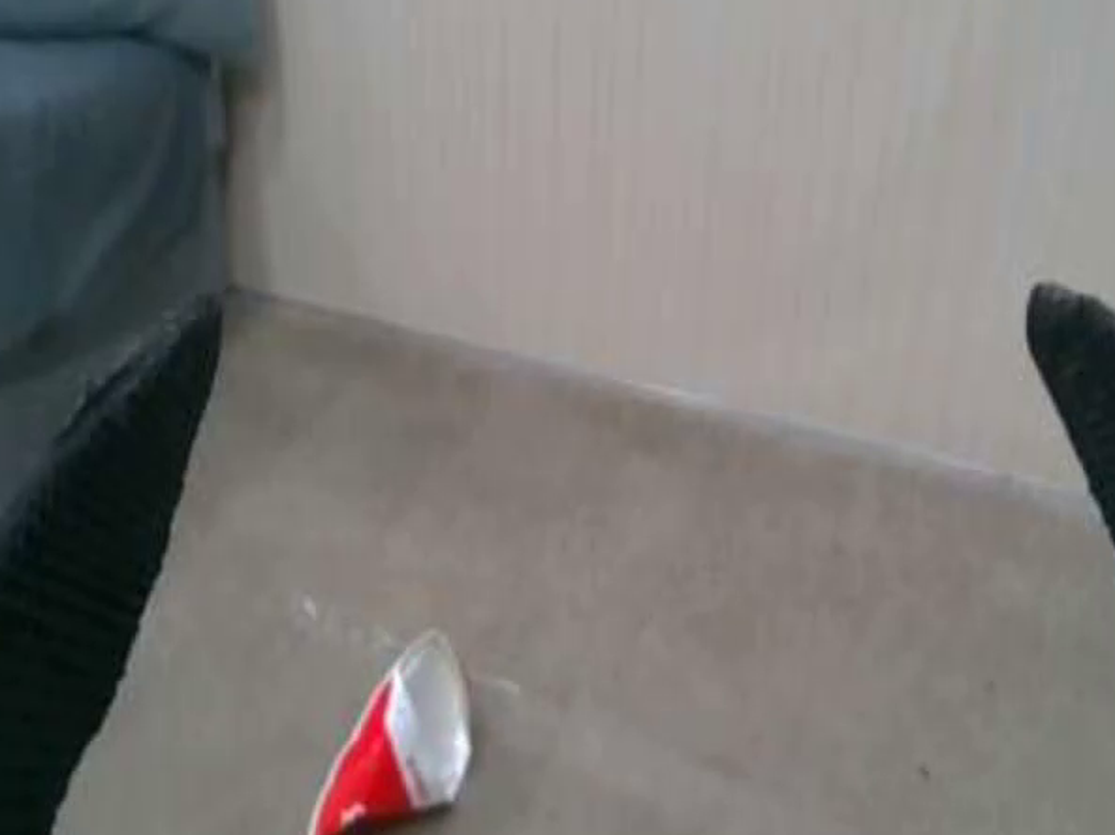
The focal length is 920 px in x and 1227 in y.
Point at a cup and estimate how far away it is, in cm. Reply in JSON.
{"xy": [393, 749], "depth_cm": 64.5}
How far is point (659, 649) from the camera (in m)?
0.82
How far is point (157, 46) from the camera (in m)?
1.09
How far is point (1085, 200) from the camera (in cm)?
92.5
